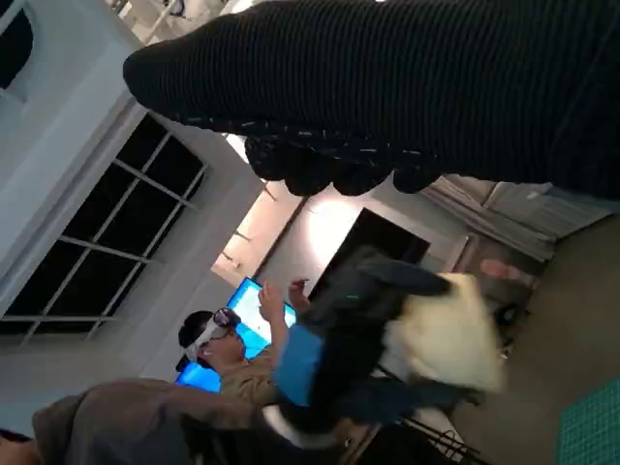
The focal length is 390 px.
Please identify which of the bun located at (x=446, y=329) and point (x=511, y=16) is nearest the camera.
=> point (x=511, y=16)
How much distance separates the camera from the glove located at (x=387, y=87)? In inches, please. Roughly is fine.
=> 3 in
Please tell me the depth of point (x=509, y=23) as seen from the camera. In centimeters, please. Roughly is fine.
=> 7 cm
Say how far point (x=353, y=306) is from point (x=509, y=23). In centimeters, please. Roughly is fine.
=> 18 cm
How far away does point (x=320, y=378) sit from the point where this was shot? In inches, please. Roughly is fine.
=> 9 in
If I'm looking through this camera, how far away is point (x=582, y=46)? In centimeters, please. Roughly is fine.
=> 6 cm
